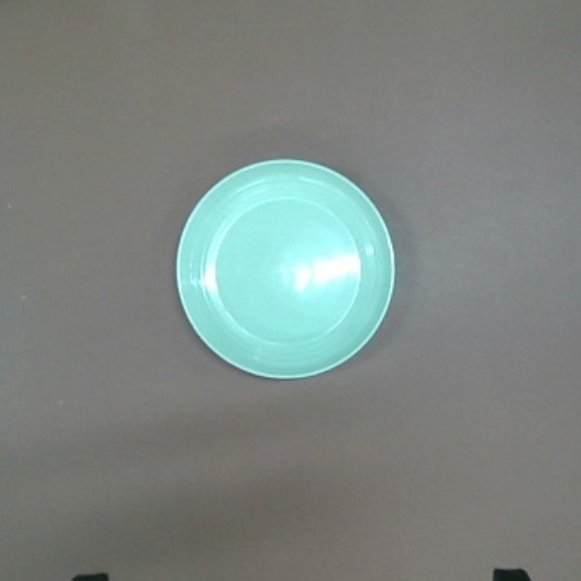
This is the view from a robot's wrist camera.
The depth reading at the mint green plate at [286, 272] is 23.8 inches.
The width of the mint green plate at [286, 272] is 7.7 inches.
